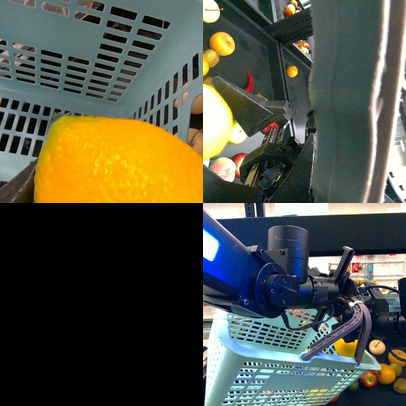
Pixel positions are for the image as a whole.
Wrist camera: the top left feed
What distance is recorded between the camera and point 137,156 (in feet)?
0.23

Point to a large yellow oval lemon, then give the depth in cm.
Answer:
(133, 182), 6.6 cm

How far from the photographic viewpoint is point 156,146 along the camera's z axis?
0.07 metres

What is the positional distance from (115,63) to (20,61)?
0.11 meters

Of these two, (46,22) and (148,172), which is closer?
(148,172)

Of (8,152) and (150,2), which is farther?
(8,152)

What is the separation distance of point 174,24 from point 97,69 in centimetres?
9.7

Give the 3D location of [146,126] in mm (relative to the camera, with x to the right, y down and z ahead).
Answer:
(15, 8, 83)

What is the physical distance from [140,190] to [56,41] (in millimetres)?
211

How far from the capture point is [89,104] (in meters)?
0.34

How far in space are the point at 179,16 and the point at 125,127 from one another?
16.2 cm

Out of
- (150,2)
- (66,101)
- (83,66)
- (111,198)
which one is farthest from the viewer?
(66,101)

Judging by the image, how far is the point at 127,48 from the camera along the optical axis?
0.818 ft

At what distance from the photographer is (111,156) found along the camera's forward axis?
71 mm

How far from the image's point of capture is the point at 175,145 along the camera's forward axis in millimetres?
78

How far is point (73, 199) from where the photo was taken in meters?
0.07

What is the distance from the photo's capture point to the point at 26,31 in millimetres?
244

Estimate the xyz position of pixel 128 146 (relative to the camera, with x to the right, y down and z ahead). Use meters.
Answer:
(0.008, 0.013, 0.073)
